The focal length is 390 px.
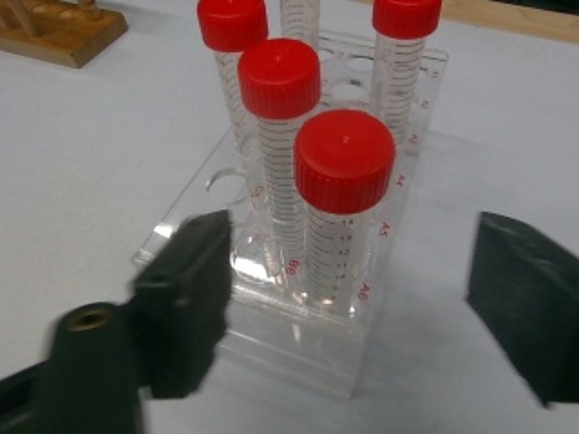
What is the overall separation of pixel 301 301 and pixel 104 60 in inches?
12.24

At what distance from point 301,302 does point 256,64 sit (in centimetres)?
6.9

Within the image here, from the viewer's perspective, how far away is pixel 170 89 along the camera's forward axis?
0.307 m

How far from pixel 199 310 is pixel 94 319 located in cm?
1.7

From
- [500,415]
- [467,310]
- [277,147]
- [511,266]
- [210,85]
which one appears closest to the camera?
[511,266]

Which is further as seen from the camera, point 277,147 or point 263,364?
point 263,364

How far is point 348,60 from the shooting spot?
196mm

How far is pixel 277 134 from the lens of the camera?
10.7cm

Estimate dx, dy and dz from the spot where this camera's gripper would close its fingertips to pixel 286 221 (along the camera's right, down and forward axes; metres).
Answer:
(-0.016, -0.005, 0.030)

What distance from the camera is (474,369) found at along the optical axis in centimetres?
17.0

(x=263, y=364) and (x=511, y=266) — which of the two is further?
(x=263, y=364)

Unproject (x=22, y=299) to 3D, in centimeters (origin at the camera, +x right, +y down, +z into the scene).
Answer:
(-13.5, 4.2, 20.7)

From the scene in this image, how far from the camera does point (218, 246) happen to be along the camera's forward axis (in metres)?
0.083

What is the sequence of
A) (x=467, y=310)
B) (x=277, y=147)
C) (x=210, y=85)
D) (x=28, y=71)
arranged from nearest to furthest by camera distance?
(x=277, y=147) → (x=467, y=310) → (x=210, y=85) → (x=28, y=71)

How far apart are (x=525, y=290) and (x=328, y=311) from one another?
0.188 feet

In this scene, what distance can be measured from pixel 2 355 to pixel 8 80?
0.782 feet

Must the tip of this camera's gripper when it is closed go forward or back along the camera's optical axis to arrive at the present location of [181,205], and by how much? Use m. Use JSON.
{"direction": "forward", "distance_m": 0.034}

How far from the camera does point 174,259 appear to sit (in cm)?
7.4

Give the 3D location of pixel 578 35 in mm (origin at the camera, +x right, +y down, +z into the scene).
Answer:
(274, -173, 354)

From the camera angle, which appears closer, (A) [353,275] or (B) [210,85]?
(A) [353,275]

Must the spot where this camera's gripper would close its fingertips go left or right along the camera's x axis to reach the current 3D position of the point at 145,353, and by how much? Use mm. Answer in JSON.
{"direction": "left", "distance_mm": 41}

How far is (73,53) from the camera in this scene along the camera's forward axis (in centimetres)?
32.1

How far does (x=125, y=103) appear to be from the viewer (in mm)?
300

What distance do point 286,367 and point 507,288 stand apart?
4.75 inches

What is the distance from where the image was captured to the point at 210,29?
0.384ft

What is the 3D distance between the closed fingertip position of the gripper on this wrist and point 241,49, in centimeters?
6.5

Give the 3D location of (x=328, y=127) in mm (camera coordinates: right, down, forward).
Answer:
(8, -19, 84)
